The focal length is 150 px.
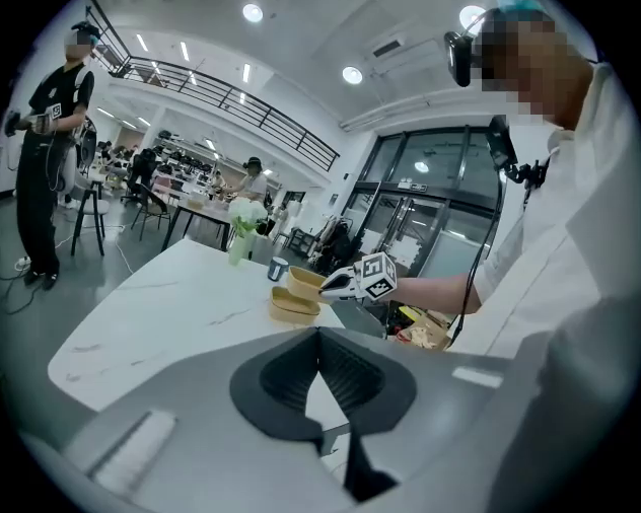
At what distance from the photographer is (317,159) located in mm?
4200

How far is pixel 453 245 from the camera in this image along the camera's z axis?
204.4 centimetres

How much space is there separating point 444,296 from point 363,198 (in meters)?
3.961

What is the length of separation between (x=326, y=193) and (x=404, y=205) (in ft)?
7.873

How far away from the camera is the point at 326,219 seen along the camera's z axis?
4088 mm

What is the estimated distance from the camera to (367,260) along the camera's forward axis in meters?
0.365

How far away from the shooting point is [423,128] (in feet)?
8.509

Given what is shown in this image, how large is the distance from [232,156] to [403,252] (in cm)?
536.9

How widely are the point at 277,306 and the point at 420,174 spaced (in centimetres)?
372.1

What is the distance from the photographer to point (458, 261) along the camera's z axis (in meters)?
1.938

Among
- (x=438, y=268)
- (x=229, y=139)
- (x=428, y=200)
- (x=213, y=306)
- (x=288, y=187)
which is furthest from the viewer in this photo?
(x=288, y=187)

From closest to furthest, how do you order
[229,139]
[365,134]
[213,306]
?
[213,306]
[229,139]
[365,134]

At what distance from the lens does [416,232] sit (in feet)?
8.556

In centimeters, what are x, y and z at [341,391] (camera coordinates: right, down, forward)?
(1.4, 8.7, 7.9)

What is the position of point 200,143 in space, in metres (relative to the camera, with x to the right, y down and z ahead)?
(-3.641, -3.423, 3.240)

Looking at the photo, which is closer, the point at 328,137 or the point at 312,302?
the point at 312,302

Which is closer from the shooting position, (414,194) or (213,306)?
(213,306)

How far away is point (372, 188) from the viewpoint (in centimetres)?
355.0

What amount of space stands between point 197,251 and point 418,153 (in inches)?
170.11

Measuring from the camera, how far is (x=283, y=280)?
2.294 ft

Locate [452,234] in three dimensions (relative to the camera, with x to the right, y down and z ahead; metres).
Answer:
(2.205, -0.351, 2.085)

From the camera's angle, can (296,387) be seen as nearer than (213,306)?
Yes

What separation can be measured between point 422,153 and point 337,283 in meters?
4.043
